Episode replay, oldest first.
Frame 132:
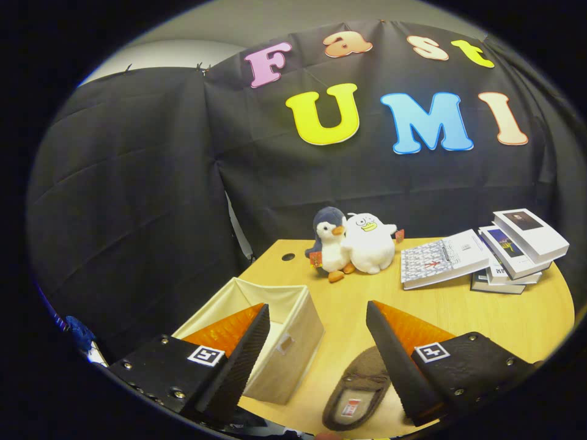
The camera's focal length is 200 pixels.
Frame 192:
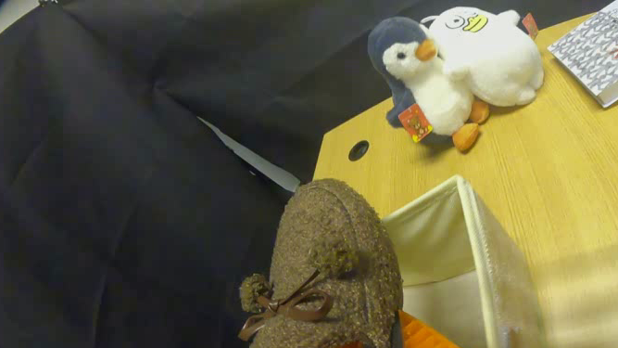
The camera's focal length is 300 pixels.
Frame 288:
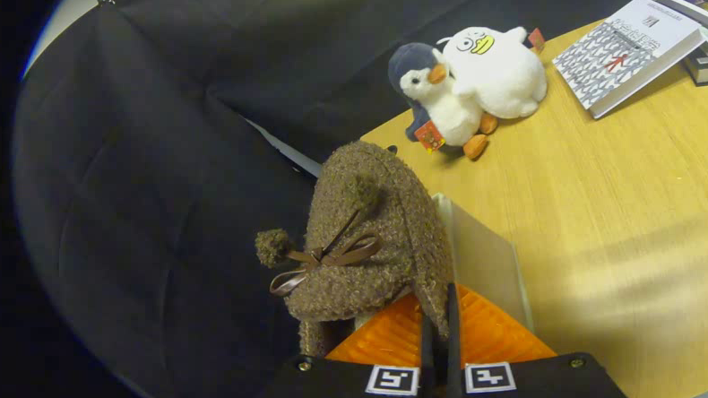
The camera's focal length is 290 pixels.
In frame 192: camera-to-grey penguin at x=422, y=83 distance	15.0 inches
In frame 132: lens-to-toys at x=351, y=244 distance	21.1 inches
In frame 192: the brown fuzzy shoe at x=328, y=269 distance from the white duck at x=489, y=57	15.0 inches
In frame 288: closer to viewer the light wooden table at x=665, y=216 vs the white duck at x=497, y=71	the light wooden table
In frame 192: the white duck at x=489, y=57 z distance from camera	12.9 inches
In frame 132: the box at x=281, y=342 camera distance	9.0 inches
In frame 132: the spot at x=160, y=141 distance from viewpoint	30.4 inches
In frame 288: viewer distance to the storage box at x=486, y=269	10.0 inches
